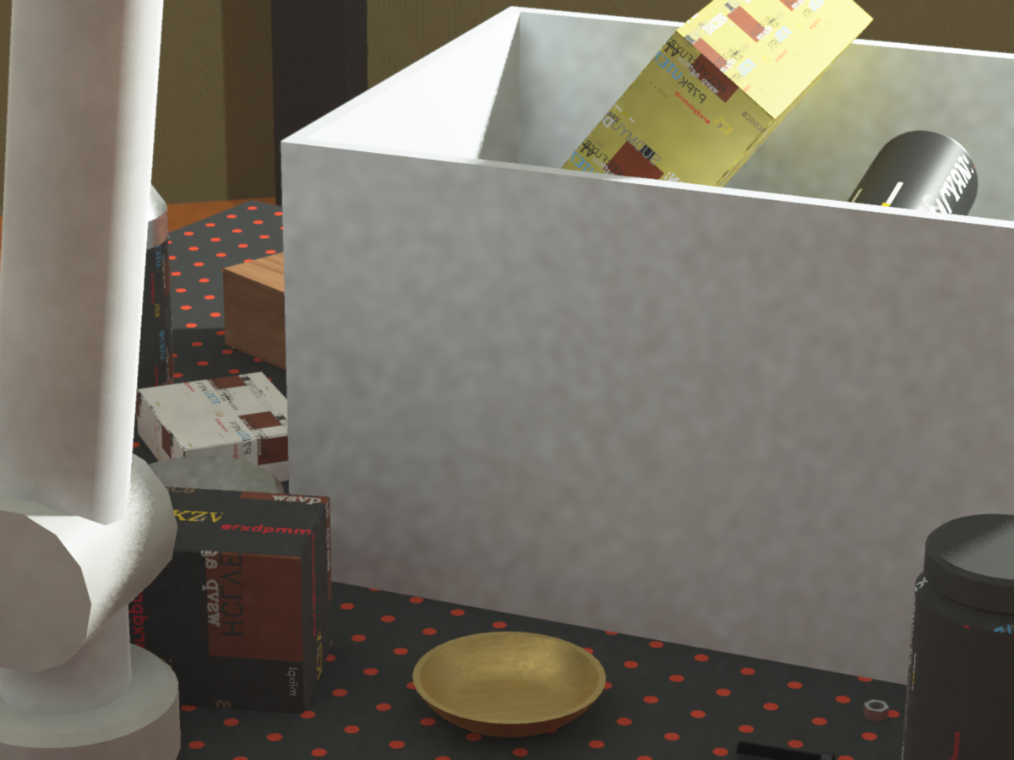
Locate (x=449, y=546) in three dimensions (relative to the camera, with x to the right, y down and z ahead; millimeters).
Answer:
(-27, 79, 1177)

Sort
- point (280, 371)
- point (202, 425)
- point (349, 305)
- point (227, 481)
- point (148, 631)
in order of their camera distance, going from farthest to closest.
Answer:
point (280, 371)
point (202, 425)
point (227, 481)
point (349, 305)
point (148, 631)

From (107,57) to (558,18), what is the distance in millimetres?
513

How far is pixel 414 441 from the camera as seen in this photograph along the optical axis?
1164 millimetres

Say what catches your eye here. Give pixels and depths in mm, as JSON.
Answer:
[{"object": "bowl", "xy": [509, 682], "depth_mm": 1105}, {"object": "bolt", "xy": [780, 752], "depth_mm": 1045}]

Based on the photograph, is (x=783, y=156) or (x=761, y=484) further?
(x=783, y=156)

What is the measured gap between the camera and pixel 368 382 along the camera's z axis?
45.74 inches

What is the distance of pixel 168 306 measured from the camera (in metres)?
1.403

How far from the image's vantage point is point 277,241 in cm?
169.8

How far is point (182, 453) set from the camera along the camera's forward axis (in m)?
1.292

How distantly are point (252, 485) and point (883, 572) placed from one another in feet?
1.056

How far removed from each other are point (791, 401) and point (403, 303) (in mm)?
186

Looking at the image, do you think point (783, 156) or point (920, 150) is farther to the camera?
point (783, 156)

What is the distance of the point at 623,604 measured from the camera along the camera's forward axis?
45.42 inches

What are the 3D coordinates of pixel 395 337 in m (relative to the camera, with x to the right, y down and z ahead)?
(-0.052, -0.020, 1.148)

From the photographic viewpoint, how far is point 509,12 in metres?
1.383

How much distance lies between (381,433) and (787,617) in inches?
8.24

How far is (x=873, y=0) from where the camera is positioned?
4676 mm
